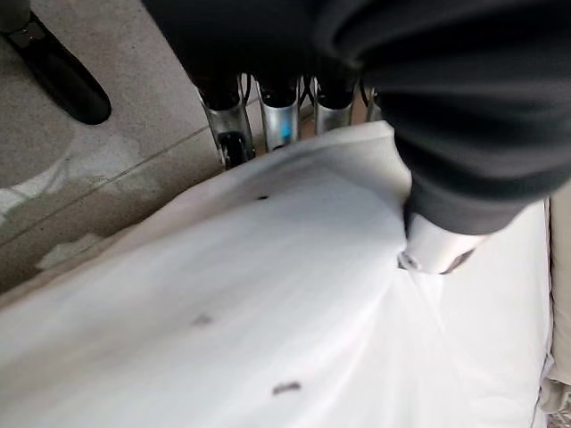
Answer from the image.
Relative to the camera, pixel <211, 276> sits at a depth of 11 cm.
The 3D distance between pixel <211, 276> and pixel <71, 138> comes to 76 cm.
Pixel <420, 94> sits 7 cm from the camera.
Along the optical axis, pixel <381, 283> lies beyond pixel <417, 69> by 6 cm.
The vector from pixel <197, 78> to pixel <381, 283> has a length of 12 cm.
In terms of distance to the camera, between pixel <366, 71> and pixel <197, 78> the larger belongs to pixel <197, 78>.
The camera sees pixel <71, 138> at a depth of 65 cm.
